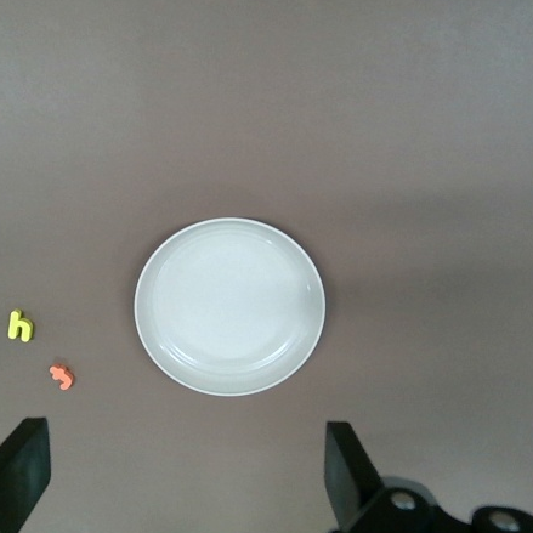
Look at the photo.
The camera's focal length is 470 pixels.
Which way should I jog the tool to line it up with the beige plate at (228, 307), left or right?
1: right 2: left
1
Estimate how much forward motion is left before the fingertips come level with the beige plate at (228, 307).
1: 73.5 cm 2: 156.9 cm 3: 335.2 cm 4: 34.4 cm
4
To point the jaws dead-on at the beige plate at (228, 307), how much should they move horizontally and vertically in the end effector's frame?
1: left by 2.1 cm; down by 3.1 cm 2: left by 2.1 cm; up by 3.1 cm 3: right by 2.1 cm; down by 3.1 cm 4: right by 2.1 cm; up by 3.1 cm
3
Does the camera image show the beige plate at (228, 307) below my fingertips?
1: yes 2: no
2
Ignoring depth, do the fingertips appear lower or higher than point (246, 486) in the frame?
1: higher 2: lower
1
